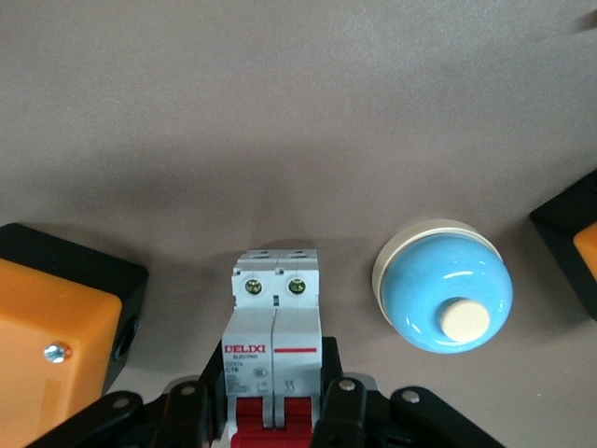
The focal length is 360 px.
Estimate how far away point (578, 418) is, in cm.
21.9
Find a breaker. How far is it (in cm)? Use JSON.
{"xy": [272, 335], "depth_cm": 13.2}
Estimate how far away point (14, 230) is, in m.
0.181
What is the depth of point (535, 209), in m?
0.177
